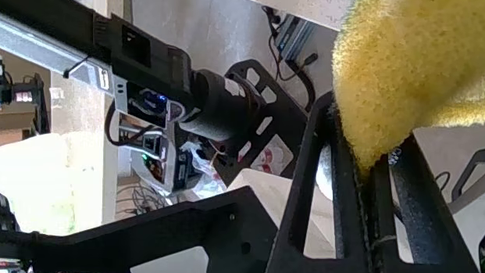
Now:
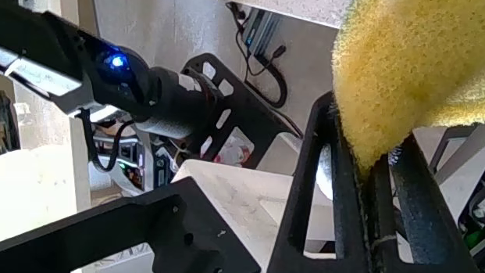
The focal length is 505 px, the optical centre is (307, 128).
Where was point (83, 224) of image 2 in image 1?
[147, 225]
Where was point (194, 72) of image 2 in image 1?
[239, 77]
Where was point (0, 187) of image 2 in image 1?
[29, 167]
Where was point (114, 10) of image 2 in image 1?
[150, 4]
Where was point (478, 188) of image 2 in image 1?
out of view
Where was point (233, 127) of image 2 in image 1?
[273, 135]
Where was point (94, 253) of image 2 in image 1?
[153, 253]
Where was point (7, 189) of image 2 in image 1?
[36, 171]
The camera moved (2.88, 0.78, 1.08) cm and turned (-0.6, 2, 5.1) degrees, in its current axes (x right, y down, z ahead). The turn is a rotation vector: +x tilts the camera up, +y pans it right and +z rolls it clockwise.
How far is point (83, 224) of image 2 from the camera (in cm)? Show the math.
Same point in image 1: (147, 225)
Lens distortion: small
With the camera's turn undone = (147, 225) rotated by (0.6, -2, -5.1) degrees = (137, 235)
Disparity in x = 137 - 83 = 54 px
Pixels from centre = 137 - 307 = -170 px
Depth = (focal length * move right - pixels from centre * move ahead) / disparity = (505 * 2.88 - (-170) * 1.08) / 54 = (1454.4 - (-183.6)) / 54 = 1638 / 54 = 30.3 cm
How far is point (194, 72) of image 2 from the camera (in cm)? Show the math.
Same point in image 1: (239, 77)
Lens distortion: small
With the camera's turn undone = (239, 77) rotated by (0.6, -2, -5.1) degrees = (216, 78)
Disparity in x = 216 - 194 = 22 px
Pixels from centre = 216 - 307 = -91 px
Depth = (focal length * move right - pixels from centre * move ahead) / disparity = (505 * 2.88 - (-91) * 1.08) / 22 = (1454.4 - (-98.28)) / 22 = 1552.68 / 22 = 70.6 cm
